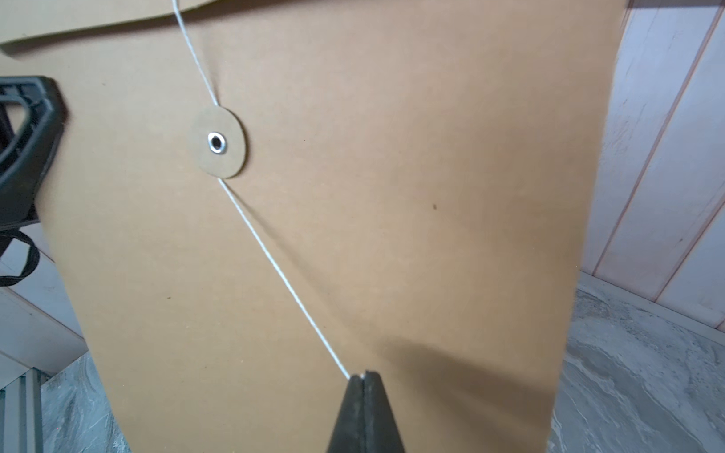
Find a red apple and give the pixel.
red apple not found
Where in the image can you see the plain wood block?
not in view
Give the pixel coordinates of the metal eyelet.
(220, 141)
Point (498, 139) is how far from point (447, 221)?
about 2.6 cm
